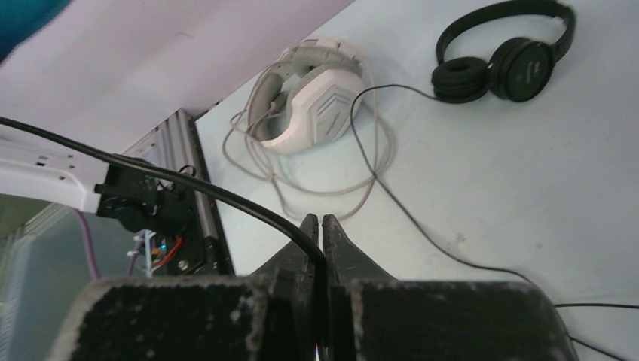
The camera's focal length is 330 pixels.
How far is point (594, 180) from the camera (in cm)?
31.5
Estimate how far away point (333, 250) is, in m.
0.097
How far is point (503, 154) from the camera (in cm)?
36.5
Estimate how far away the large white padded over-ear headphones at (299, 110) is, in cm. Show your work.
Physical size ≈ 17.7 cm
Opposite edges: (282, 153), (329, 37)
Size in the image = √((329 - 282)² + (153 - 37)²) = 125 px
Distance = focal length · physical size / size in the image = 330 · 17.7 / 125 = 46.7 cm
